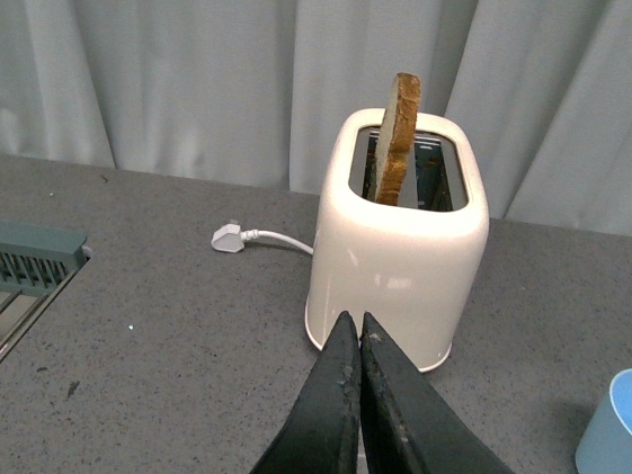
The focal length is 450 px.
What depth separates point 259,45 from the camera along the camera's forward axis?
21.46 inches

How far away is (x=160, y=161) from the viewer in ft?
2.199

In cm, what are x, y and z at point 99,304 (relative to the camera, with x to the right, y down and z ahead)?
(-22.1, 6.9, 45.1)

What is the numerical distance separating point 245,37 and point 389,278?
14.55 inches

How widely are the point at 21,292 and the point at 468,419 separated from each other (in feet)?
1.706

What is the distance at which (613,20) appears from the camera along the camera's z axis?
0.452 metres

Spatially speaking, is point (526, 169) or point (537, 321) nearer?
point (537, 321)

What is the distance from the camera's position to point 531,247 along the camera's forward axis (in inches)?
22.95

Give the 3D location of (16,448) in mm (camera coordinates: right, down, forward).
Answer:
(-224, 158, 325)

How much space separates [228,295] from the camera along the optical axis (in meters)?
0.472

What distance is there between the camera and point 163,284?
1.575ft

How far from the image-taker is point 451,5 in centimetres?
49.4

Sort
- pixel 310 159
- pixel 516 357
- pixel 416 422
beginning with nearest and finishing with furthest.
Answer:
pixel 416 422 → pixel 516 357 → pixel 310 159

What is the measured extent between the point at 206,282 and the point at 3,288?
10.66 inches

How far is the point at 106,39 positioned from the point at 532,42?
0.512 meters

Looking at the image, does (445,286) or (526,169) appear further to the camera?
(526,169)

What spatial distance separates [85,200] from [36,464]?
0.379 metres

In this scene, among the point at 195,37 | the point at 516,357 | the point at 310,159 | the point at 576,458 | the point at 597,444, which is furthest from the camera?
the point at 310,159

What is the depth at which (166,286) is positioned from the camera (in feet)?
1.569

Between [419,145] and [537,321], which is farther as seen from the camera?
[537,321]

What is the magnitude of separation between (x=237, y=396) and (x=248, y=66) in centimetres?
39.6

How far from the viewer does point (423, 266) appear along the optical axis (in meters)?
0.322

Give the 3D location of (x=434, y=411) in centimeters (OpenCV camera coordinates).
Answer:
(1.8, 2.7, 6.9)
